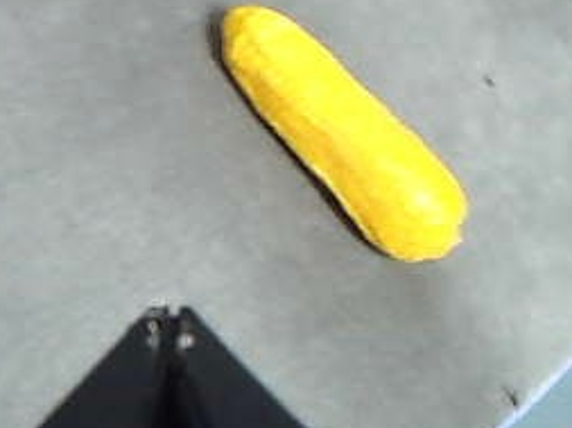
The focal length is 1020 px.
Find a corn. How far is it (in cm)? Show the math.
Position in the image: (394, 189)
Endpoints: (238, 10), (448, 250)
Apparent size = √((448 - 238)² + (250 - 10)²) = 319 px
Actual size ≈ 13.3 cm
Depth = focal length · actual size / apparent size = 1020 · 13.3 / 319 = 42.5 cm
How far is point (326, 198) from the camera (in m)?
0.443
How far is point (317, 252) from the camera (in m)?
0.428
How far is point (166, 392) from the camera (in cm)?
10.7
